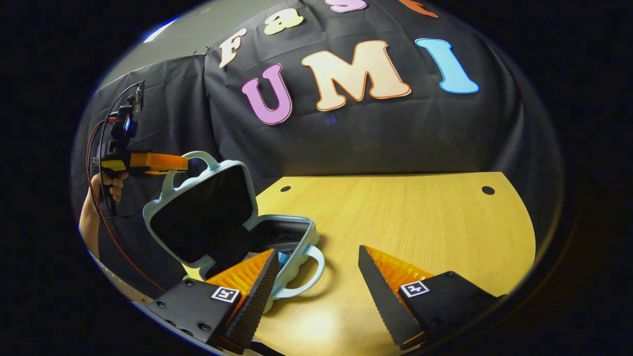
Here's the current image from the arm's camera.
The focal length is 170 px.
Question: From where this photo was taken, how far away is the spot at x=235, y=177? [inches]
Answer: Estimated at 15.4 in.

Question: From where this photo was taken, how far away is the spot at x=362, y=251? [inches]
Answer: Estimated at 5.4 in.

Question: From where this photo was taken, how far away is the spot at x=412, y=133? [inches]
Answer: Estimated at 21.5 in.

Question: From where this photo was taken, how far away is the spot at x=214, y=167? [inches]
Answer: Estimated at 13.3 in.

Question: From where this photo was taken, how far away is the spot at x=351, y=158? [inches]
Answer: Estimated at 27.8 in.

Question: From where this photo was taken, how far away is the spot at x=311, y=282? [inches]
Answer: Estimated at 10.0 in.

